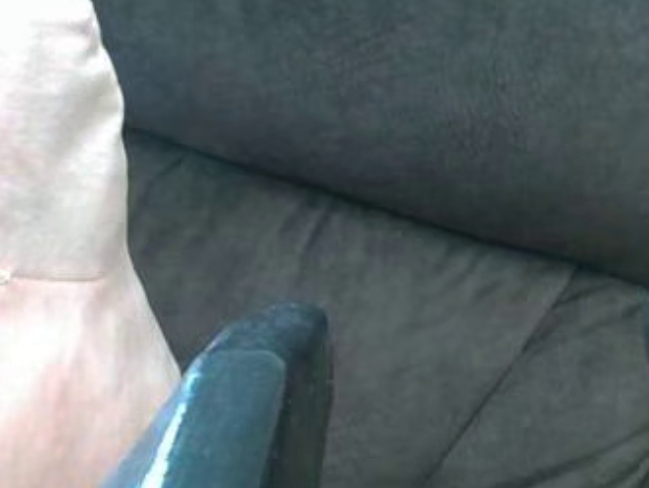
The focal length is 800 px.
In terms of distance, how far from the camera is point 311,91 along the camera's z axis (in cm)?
45.2

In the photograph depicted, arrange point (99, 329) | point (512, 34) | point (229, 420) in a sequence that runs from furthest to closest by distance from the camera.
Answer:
point (512, 34) > point (99, 329) > point (229, 420)

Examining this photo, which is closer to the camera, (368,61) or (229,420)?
(229,420)

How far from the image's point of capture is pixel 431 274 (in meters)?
0.48

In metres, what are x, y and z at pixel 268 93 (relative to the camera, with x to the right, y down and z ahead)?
(-0.031, -0.084, 0.458)

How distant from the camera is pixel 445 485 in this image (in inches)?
18.80

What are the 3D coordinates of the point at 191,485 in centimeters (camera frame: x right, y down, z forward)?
(-1.0, 1.8, 6.0)

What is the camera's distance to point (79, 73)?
0.24 m

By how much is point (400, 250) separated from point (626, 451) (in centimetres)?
19.0

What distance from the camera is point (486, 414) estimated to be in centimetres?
47.5

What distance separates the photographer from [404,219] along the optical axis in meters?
0.48

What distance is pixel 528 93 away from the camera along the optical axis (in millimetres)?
430

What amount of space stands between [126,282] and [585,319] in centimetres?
31.5

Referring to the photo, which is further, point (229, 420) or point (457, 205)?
point (457, 205)

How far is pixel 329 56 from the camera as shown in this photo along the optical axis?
0.44 metres

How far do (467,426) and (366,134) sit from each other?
18.5 cm

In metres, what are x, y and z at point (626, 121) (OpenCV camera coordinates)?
(0.164, -0.067, 0.428)

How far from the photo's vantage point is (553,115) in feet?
1.42

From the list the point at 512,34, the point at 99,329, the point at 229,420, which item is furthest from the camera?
the point at 512,34

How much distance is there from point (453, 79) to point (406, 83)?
1.01 inches

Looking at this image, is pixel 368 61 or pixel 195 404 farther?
pixel 368 61

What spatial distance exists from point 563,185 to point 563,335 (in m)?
0.10

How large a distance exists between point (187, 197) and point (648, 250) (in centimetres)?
27.8
